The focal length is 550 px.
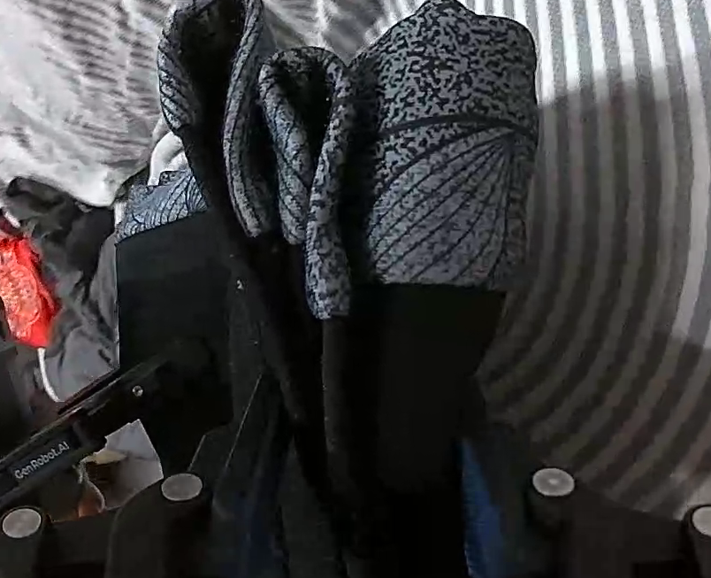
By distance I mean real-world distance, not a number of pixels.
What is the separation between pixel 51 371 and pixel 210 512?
1393 millimetres

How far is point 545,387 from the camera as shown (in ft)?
0.699

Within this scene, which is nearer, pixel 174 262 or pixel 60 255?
pixel 174 262

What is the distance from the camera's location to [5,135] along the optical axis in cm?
65.1

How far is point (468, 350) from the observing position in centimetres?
9.8

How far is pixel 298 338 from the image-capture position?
4.20 inches

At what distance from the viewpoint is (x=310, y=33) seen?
36.2 cm

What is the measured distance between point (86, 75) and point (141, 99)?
0.063m

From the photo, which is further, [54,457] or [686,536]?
[54,457]

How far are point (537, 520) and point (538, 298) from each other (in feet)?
0.499

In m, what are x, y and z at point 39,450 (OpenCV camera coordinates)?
(-0.136, 0.072, 0.201)

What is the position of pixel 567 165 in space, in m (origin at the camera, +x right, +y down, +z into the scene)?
(0.085, -0.048, 0.203)

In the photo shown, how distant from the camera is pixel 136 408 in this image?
23.3cm

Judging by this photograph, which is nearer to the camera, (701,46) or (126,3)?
(701,46)

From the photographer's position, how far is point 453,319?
0.315 ft

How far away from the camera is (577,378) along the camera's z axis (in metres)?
0.199

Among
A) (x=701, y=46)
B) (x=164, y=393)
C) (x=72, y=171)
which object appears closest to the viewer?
(x=701, y=46)

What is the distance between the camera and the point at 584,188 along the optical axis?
0.197m

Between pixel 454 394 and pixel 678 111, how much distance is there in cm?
13.9

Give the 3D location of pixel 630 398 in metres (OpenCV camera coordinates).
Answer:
(0.100, 0.042, 0.179)

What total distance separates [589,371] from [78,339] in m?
1.118

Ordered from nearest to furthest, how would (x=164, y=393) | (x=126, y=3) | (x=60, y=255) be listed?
(x=164, y=393) < (x=126, y=3) < (x=60, y=255)

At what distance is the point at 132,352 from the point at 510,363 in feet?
0.630
